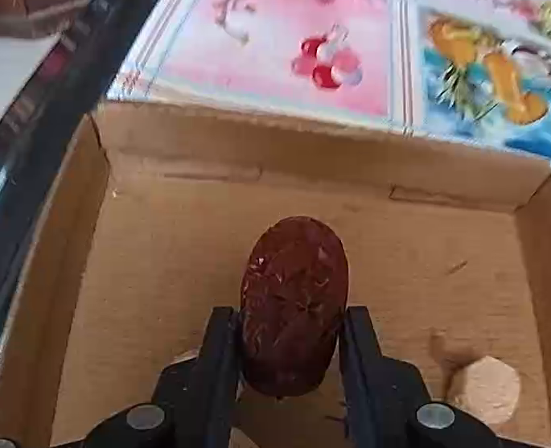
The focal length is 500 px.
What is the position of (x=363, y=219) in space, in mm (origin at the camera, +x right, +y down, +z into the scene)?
(38, -2, 212)

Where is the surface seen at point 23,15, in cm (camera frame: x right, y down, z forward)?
(-76.5, -61.2, 125.4)

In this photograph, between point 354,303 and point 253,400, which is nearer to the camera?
point 253,400

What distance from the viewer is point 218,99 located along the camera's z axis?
9.77 inches

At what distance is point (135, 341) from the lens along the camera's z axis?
172 mm

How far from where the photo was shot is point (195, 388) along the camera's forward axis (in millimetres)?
87

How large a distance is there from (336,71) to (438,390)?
0.179 metres

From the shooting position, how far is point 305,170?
213mm

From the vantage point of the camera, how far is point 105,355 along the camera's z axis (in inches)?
6.61

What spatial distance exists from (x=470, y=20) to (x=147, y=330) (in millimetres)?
302

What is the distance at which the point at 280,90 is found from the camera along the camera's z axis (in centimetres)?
25.7

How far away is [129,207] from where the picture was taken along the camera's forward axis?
0.202 meters

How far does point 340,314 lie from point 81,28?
25.0 cm

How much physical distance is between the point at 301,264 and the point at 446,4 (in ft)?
0.968

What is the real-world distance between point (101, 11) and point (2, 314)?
0.655ft

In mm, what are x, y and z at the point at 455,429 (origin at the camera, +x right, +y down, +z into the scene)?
(29, 34, 73)

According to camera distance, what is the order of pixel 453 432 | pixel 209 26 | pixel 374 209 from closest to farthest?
pixel 453 432
pixel 374 209
pixel 209 26

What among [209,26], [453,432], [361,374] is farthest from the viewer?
[209,26]

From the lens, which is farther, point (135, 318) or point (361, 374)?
point (135, 318)

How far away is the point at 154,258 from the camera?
191 mm

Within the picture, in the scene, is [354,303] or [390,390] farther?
[354,303]

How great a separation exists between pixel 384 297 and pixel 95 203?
0.410 ft

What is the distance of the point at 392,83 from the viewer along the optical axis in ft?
0.881
